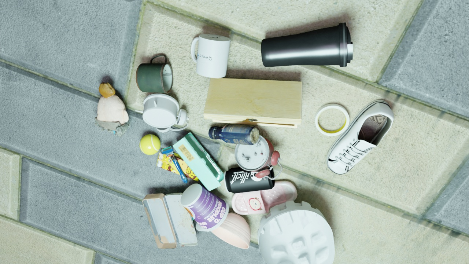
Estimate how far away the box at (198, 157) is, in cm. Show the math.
Endpoints: (181, 138), (219, 186)
Actual size ~ 18.8 cm
Apparent size = sqrt((219 - 181)**2 + (186 - 138)**2) = 61 px
Focal length ~ 340 px
Depth = focal length * actual size / apparent size = 340 * 18.8 / 61 = 104.8 cm
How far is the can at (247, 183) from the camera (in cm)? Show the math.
Endpoints: (226, 186), (275, 180)
Actual size ~ 15.3 cm
Apparent size = sqrt((275 - 226)**2 + (186 - 180)**2) = 49 px
Depth = focal length * actual size / apparent size = 340 * 15.3 / 49 = 106.2 cm
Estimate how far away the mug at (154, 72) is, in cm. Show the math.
Endpoints: (158, 53), (158, 93)
Actual size ~ 11.2 cm
Apparent size = 93 - 53 = 40 px
Depth = focal length * actual size / apparent size = 340 * 11.2 / 40 = 95.2 cm
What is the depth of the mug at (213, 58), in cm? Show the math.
Endpoints: (210, 34), (210, 77)
Actual size ~ 11.9 cm
Apparent size = 77 - 34 = 43 px
Depth = focal length * actual size / apparent size = 340 * 11.9 / 43 = 94.1 cm
